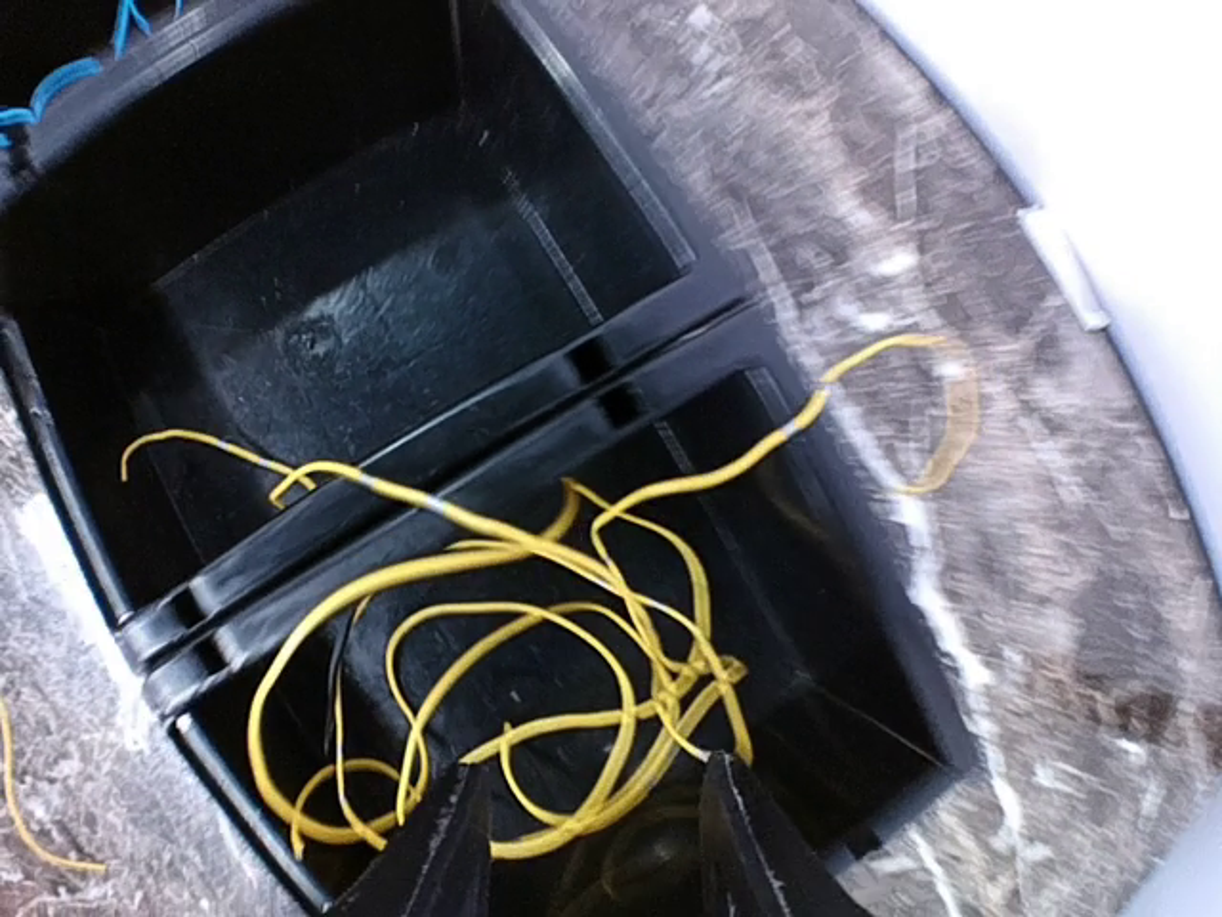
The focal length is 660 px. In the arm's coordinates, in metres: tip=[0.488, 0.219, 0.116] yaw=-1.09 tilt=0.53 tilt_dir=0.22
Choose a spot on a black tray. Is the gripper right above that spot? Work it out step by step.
Black tray: pixel (319, 220)
Where the gripper would land: (549, 657)
Error right in the picture ≈ -0.073 m
Error up in the picture ≈ 0.134 m
Picture right, in the arm's axes = (cos(yaw), sin(yaw)) = (cos(-1.09), sin(-1.09)) = (0.462, -0.887)
Picture up, in the arm's axes = (-sin(yaw), cos(yaw)) = (0.887, 0.462)
Move = error right × picture right + error up × picture up = -0.073 × (0.462, -0.887) + 0.134 × (0.887, 0.462) = (0.085, 0.127) m
Target = tip + move = (0.488, 0.219) + (0.085, 0.127) = (0.573, 0.346) m
Distance to move = √(0.085² + 0.127²) = 0.153 m
Lined up (within 0.02 m)? 0.153 ≥ 0.02, so no
